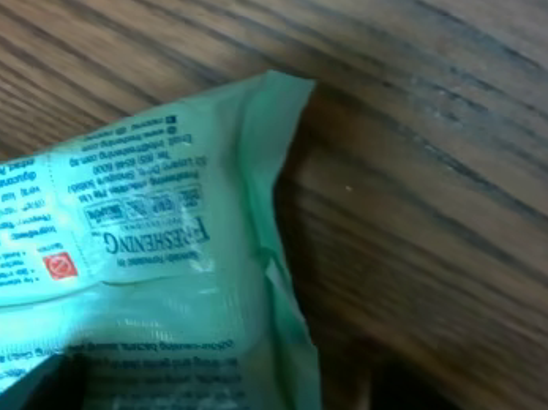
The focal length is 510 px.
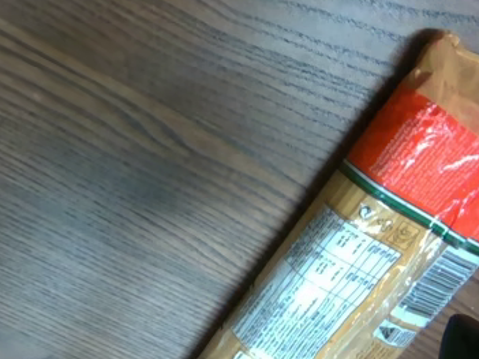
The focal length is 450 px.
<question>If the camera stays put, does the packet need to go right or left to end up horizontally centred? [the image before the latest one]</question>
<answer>right</answer>
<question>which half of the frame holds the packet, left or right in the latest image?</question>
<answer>right</answer>
